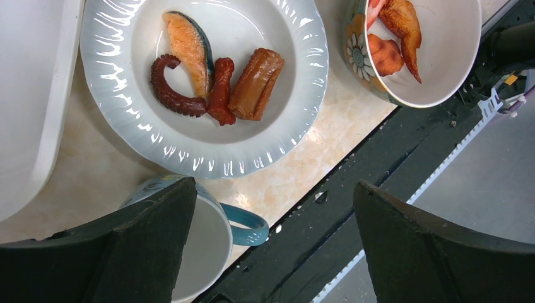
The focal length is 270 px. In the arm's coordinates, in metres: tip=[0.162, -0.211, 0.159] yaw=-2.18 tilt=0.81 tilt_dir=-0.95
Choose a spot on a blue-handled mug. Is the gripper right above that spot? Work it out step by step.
Blue-handled mug: pixel (212, 236)
Spot straight below the gripper: (231, 158)
Gap right in the image ≈ -0.026 m
Gap up in the image ≈ -0.049 m
Image right, in the arm's axes = (cos(yaw), sin(yaw)) = (cos(-2.18), sin(-2.18)) = (-0.572, -0.820)
Image up, in the arm's axes = (-sin(yaw), cos(yaw)) = (0.820, -0.572)
Move = gap right × image right + gap up × image up = -0.026 × (-0.572, -0.820) + (-0.049) × (0.820, -0.572) = (-0.025, 0.049) m
New position = tip + move = (0.162, -0.211) + (-0.025, 0.049) = (0.137, -0.162) m
Distance to move = √((-0.025)² + 0.049²) = 0.055 m
Lined up (within 0.02 m)? 0.055 ≥ 0.02, so no
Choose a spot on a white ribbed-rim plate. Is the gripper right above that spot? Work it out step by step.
White ribbed-rim plate: pixel (203, 149)
Spot straight below the gripper: (231, 158)
Gap right in the image ≈ -0.025 m
Gap up in the image ≈ 0.008 m
Image right, in the arm's axes = (cos(yaw), sin(yaw)) = (cos(-2.18), sin(-2.18)) = (-0.572, -0.820)
Image up, in the arm's axes = (-sin(yaw), cos(yaw)) = (0.820, -0.572)
Move = gap right × image right + gap up × image up = -0.025 × (-0.572, -0.820) + 0.008 × (0.820, -0.572) = (0.021, 0.016) m
New position = tip + move = (0.162, -0.211) + (0.021, 0.016) = (0.183, -0.195) m
Distance to move = √(0.021² + 0.016²) = 0.026 m
Lined up (within 0.02 m)? 0.026 ≥ 0.02, so no
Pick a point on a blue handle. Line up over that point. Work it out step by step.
Blue handle: pixel (251, 237)
Spot straight below the gripper: (231, 158)
Gap right in the image ≈ 0.005 m
Gap up in the image ≈ -0.056 m
Image right, in the arm's axes = (cos(yaw), sin(yaw)) = (cos(-2.18), sin(-2.18)) = (-0.572, -0.820)
Image up, in the arm's axes = (-sin(yaw), cos(yaw)) = (0.820, -0.572)
Move = gap right × image right + gap up × image up = 0.005 × (-0.572, -0.820) + (-0.056) × (0.820, -0.572) = (-0.049, 0.028) m
New position = tip + move = (0.162, -0.211) + (-0.049, 0.028) = (0.113, -0.183) m
Distance to move = √((-0.049)² + 0.028²) = 0.056 m
Lined up before moving (within 0.02 m)? 0.056 ≥ 0.02, so no
